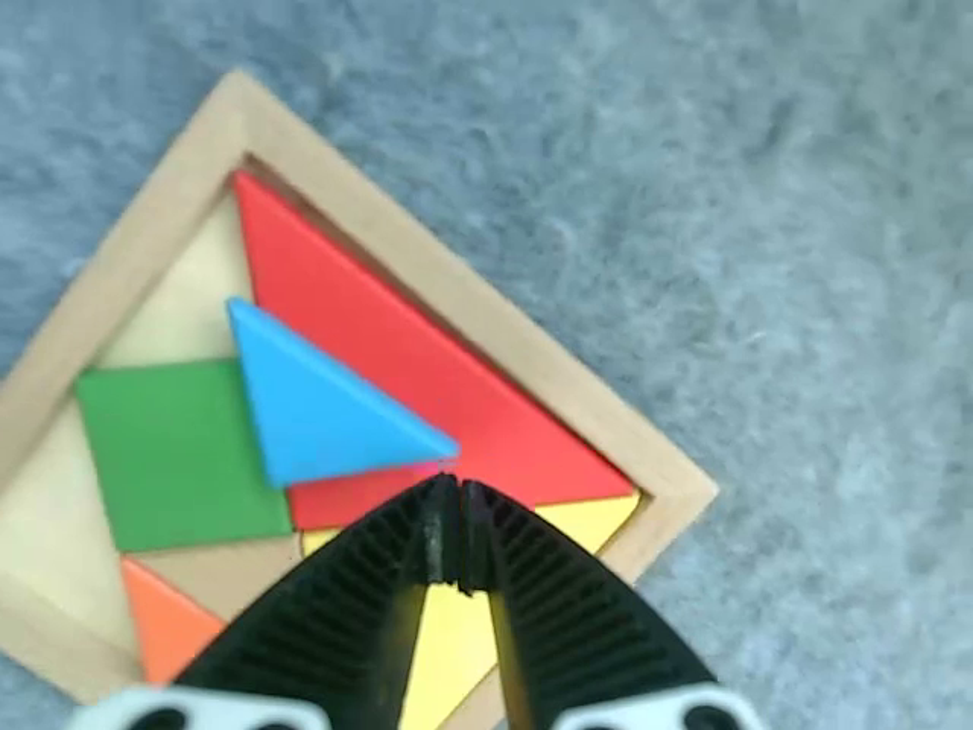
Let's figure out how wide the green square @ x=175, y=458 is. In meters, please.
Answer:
0.030 m
